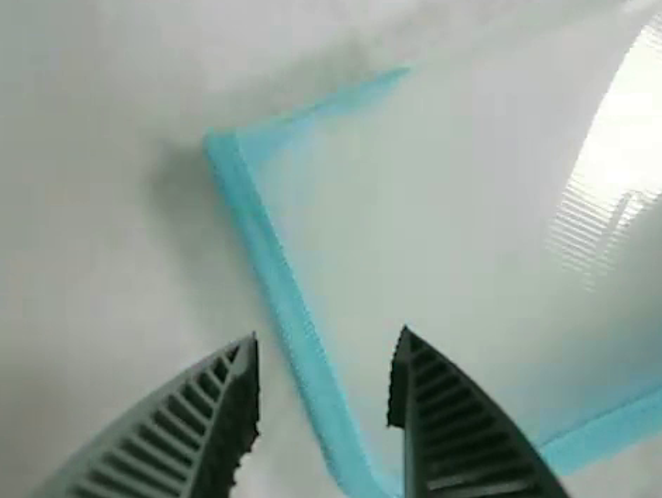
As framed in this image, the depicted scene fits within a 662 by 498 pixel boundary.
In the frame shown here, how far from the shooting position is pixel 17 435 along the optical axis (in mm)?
208

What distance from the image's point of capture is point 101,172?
0.21m

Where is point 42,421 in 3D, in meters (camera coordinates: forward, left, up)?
(0.208, 0.095, -0.057)

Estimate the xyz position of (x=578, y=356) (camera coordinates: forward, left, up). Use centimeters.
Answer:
(20.5, -7.7, -3.3)

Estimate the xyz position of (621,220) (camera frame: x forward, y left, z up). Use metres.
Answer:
(0.207, -0.092, 0.009)

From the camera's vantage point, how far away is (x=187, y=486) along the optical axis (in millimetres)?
89

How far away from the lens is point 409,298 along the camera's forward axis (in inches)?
8.14

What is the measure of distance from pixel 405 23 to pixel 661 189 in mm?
97

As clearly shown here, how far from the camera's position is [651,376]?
204 mm

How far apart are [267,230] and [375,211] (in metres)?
0.04

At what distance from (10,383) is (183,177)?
9.0 cm

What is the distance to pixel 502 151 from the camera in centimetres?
20.9

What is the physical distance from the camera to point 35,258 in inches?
8.30

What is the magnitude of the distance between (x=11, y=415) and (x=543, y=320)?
176 millimetres

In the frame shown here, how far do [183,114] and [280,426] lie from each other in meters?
0.11

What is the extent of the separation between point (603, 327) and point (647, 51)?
0.295 ft

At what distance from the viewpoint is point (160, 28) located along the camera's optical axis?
0.703 ft

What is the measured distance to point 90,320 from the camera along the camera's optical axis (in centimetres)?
20.9
